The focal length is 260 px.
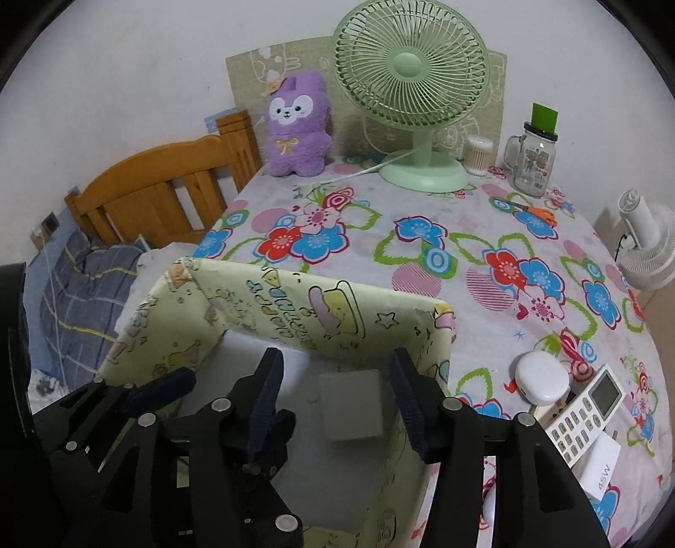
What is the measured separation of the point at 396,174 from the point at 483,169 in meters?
0.201

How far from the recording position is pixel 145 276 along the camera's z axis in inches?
17.39

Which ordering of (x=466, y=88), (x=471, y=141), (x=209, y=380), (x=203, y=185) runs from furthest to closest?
(x=203, y=185) → (x=471, y=141) → (x=466, y=88) → (x=209, y=380)

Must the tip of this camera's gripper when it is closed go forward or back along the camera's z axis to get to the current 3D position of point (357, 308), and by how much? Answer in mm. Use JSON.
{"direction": "forward", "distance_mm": 22}

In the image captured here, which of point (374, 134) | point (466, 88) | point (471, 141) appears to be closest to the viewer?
point (466, 88)

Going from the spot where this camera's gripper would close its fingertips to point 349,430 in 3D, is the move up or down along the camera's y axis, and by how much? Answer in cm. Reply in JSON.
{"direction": "down", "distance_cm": 5.4}

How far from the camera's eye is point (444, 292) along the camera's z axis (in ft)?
0.827

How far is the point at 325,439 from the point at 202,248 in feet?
1.034

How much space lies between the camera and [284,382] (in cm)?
19.9

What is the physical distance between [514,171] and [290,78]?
0.477m

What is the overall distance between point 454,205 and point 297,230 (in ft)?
0.797

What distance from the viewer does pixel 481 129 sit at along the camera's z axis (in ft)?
1.390

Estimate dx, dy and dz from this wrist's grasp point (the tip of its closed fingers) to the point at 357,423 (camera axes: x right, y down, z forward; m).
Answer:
(0.013, 0.049, 0.020)

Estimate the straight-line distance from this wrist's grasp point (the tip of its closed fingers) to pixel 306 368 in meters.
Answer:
0.085

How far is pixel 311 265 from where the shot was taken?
0.986 ft

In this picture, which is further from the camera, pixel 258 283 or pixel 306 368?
pixel 306 368

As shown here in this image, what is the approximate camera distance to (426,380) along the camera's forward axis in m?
0.088

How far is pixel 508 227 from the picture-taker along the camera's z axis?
31.7 cm

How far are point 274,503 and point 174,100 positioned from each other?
75.5 centimetres

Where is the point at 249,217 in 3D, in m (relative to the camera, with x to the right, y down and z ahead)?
(-0.138, -0.115, 0.391)

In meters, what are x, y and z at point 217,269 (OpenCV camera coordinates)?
(-0.082, -0.014, 0.168)

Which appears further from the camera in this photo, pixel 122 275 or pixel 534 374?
pixel 122 275

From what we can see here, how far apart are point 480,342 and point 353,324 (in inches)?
5.31

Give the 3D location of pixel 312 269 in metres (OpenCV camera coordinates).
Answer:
(-0.026, -0.022, 0.295)

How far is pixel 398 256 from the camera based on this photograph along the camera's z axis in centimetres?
29.3

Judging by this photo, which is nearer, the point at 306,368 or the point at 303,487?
the point at 303,487

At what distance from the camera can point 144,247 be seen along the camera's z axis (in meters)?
0.717
